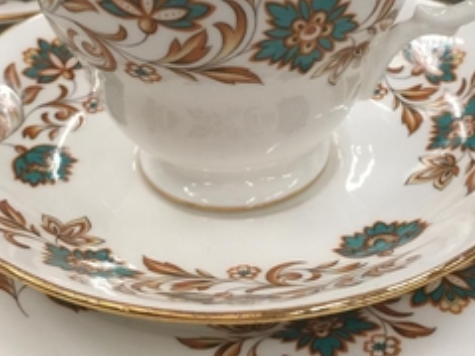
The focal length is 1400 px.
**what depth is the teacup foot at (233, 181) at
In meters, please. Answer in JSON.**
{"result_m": 0.329}

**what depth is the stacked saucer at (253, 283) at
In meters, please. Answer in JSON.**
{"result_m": 0.295}

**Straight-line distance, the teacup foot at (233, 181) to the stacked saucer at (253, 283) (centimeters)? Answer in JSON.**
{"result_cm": 3.8}

